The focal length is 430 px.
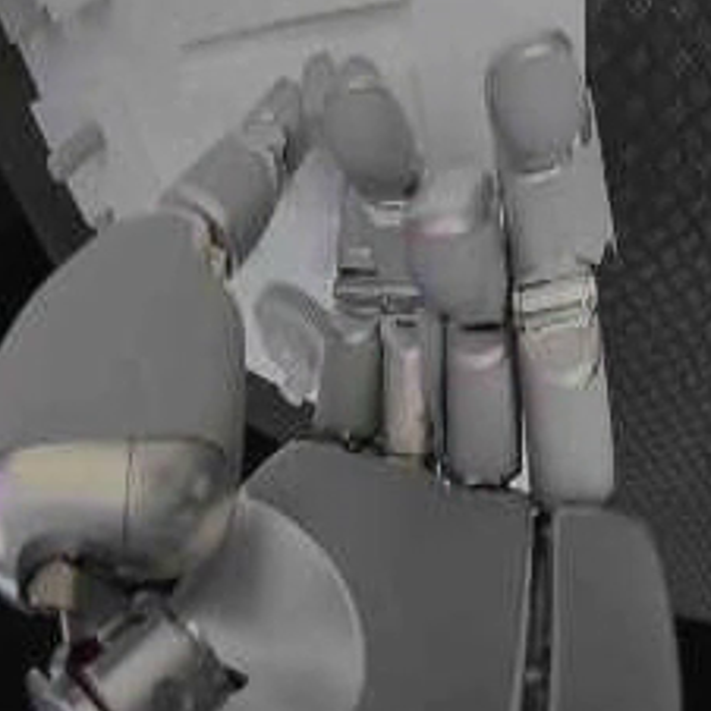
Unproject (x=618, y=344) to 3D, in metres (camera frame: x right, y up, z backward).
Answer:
(0.111, -0.002, -0.166)

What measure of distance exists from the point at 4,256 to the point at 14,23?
4.087 ft

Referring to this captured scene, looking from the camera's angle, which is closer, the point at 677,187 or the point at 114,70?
the point at 677,187

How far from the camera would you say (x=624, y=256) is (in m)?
0.145

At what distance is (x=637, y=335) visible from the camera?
16.2 centimetres

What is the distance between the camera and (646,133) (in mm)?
113

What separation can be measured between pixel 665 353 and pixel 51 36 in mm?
374

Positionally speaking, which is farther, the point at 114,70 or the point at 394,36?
the point at 114,70

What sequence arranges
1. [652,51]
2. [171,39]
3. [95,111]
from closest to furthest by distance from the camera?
[652,51] < [171,39] < [95,111]

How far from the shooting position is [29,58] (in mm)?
228

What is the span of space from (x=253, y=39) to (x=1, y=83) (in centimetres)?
37.8

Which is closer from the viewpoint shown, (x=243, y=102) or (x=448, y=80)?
(x=448, y=80)

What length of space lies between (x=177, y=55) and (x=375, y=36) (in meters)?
0.100

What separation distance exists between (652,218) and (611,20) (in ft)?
0.197

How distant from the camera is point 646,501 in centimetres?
22.3

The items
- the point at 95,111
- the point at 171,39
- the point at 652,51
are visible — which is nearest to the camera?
the point at 652,51

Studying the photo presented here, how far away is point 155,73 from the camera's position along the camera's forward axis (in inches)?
6.82

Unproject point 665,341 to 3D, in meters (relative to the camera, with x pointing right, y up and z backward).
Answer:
(0.131, -0.004, -0.158)

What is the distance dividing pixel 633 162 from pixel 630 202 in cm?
1.3

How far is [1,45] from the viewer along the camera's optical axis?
248mm

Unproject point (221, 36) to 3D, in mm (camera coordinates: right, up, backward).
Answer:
(-53, 101, -143)

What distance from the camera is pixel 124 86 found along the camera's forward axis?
192 millimetres

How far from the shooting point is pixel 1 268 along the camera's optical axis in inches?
41.22
